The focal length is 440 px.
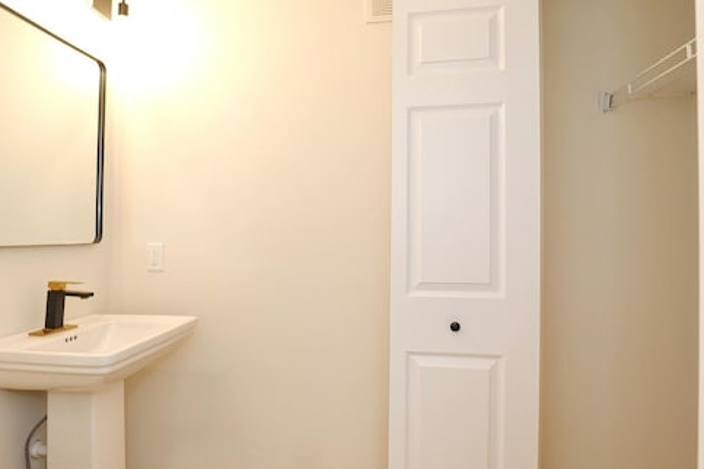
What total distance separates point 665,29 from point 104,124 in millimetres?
2444

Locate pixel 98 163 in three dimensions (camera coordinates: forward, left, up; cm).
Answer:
(194, 115, 32)

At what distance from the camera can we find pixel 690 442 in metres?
1.84

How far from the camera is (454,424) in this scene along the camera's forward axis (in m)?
1.56

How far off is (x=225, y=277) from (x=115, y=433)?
0.75m

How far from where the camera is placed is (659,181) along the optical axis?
1.87m

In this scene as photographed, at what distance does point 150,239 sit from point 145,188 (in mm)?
247

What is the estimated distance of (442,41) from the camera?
5.25ft

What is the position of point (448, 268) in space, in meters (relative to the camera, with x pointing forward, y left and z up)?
(1.57, -0.34, -0.12)

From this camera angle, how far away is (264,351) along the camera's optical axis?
2003 millimetres

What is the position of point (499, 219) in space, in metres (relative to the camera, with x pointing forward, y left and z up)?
(1.56, -0.51, 0.05)

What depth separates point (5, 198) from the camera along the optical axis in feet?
4.78

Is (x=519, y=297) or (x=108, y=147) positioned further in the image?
(x=108, y=147)

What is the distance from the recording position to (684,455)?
6.05ft

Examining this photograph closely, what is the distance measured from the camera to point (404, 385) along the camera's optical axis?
158cm

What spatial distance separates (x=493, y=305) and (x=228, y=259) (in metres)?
1.18

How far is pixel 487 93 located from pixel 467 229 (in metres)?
0.48

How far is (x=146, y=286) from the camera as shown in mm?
2064

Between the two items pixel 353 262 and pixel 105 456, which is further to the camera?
pixel 353 262

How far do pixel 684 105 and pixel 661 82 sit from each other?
0.38 metres

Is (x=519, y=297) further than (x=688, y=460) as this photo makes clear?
No
